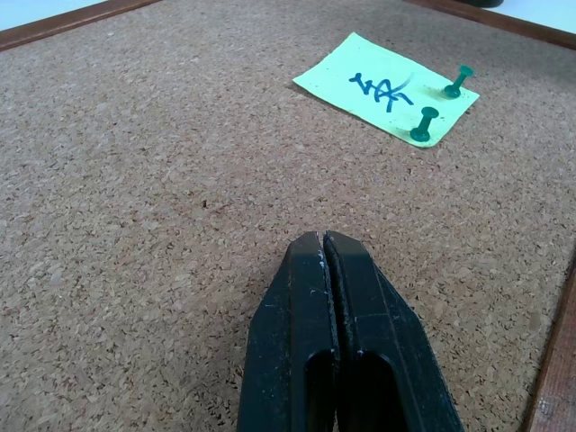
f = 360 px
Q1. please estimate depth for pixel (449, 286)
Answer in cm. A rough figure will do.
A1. It's roughly 10 centimeters from the lens.

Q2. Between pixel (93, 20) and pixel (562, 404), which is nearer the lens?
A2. It looks like pixel (562, 404) is nearer.

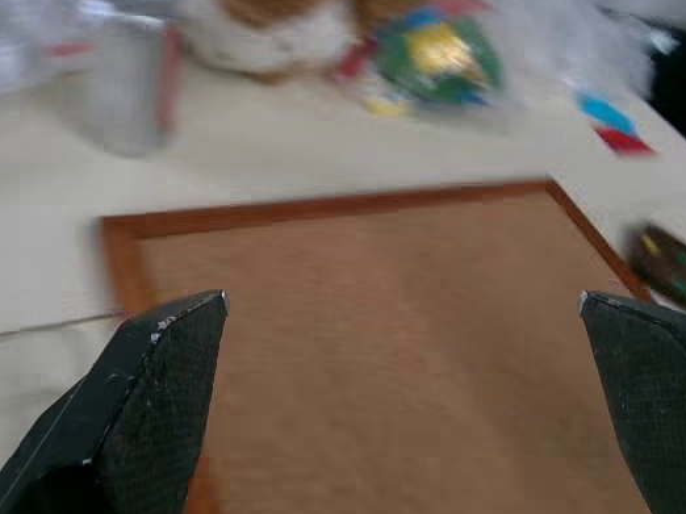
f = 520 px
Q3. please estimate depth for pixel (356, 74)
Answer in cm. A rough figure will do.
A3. It's roughly 47 centimeters from the lens.

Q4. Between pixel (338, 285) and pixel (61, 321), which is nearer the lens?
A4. It looks like pixel (61, 321) is nearer.

